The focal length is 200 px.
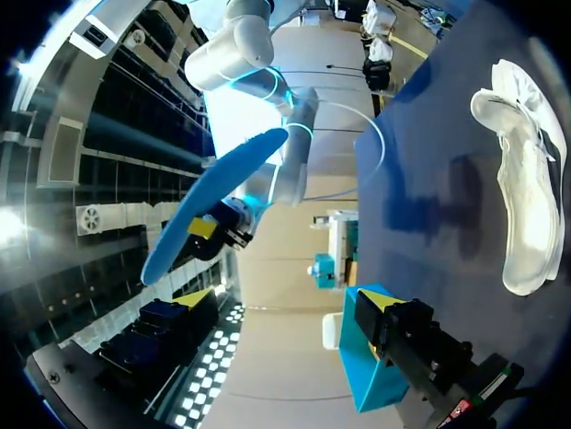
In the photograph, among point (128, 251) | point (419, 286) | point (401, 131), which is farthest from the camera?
point (128, 251)

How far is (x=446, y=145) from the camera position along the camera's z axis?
28.7 centimetres

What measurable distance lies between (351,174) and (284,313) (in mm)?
2208

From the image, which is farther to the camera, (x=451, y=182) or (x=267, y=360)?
(x=267, y=360)

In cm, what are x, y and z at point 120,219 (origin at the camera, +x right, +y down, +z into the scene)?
(-356.1, 8.8, 309.0)

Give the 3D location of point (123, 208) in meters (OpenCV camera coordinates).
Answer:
(-3.542, -0.151, 3.166)

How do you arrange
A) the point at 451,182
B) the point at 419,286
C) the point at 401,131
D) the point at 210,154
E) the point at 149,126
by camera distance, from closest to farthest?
the point at 451,182 < the point at 419,286 < the point at 401,131 < the point at 149,126 < the point at 210,154

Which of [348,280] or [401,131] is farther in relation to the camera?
[348,280]

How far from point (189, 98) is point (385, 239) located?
642.7 centimetres

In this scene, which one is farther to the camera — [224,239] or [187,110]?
[187,110]

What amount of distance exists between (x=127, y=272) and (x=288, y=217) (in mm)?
3820

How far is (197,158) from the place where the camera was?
5361 mm

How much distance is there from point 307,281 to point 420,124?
2450 mm

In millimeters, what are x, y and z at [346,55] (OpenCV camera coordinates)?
(765, -2030, 1775)

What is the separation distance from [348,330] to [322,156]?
182.9 centimetres

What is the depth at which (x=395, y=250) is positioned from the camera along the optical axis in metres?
0.547

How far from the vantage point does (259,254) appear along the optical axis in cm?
247.7

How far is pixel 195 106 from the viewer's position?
16.460ft

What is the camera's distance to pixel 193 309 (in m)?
0.074

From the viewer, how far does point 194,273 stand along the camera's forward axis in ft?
17.224

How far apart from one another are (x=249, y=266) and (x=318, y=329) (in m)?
1.339

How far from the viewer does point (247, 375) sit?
5.316ft

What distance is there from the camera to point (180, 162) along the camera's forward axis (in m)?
4.909
